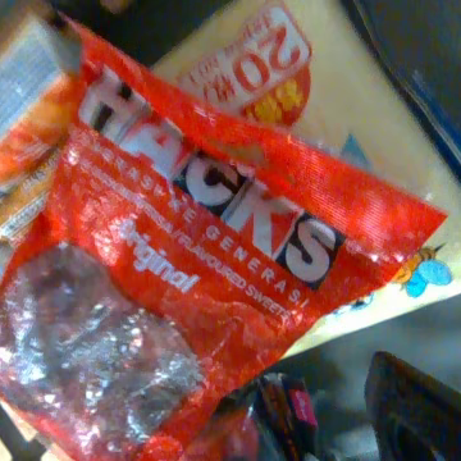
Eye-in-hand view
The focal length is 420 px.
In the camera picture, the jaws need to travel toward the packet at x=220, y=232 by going up.
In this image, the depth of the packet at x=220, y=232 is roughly 4.7 inches.
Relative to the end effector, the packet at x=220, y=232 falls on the right.
